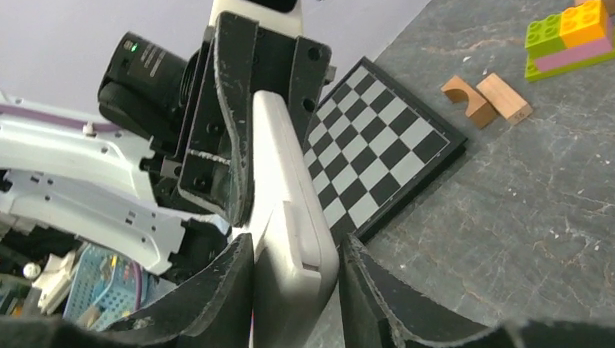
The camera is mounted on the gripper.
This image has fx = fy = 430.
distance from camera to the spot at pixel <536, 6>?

20.6 inches.

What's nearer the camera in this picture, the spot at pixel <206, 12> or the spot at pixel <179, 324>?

That's the spot at pixel <179, 324>.

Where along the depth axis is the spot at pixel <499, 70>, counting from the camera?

I'd estimate 20.1 inches.

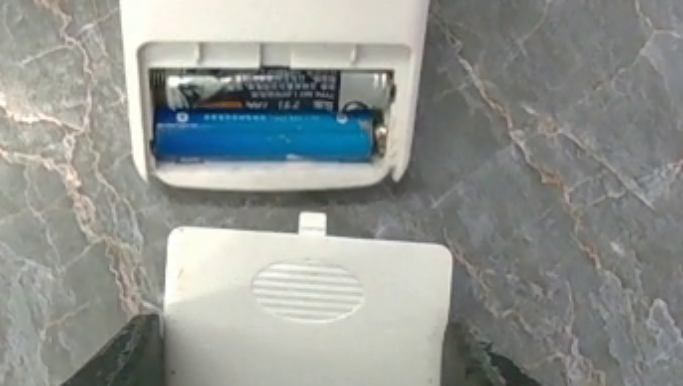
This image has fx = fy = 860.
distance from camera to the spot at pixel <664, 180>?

7.6 inches.

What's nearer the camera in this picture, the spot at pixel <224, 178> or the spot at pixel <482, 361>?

That's the spot at pixel <482, 361>.

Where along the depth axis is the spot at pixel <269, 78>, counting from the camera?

I'd estimate 6.3 inches.

